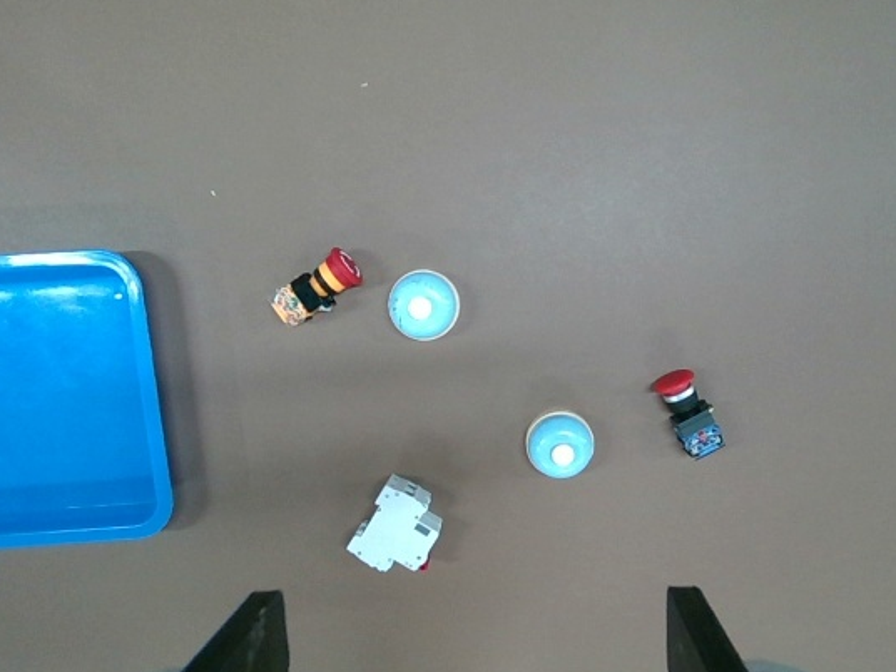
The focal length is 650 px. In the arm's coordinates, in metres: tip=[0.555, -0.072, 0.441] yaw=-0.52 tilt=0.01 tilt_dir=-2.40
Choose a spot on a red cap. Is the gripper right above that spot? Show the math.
Red cap: at (341, 266)
Spot straight below the gripper: (504, 368)
Offset right in the image ≈ -0.138 m
Offset up in the image ≈ 0.095 m
Image right, in the arm's axes = (cos(yaw), sin(yaw)) = (cos(-0.52), sin(-0.52)) = (0.868, -0.497)
Image up, in the arm's axes = (-sin(yaw), cos(yaw)) = (0.497, 0.868)
Move = offset right × image right + offset up × image up = -0.138 × (0.868, -0.497) + 0.095 × (0.497, 0.868) = (-0.073, 0.151) m
New position = tip + move = (0.555, -0.072) + (-0.073, 0.151) = (0.482, 0.079) m
Distance to move = √((-0.073)² + 0.151²) = 0.168 m
Lined up (within 0.02 m)? 0.168 ≥ 0.02, so no
